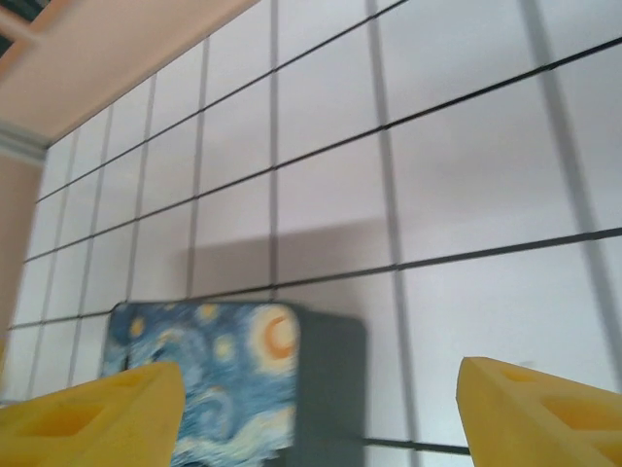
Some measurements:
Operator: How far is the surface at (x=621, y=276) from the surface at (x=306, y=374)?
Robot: Close to 15.2 centimetres.
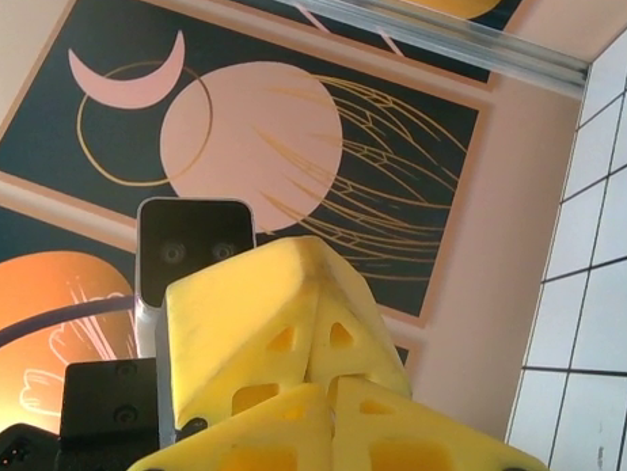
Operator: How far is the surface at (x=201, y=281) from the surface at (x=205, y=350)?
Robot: Close to 1.8 centimetres.
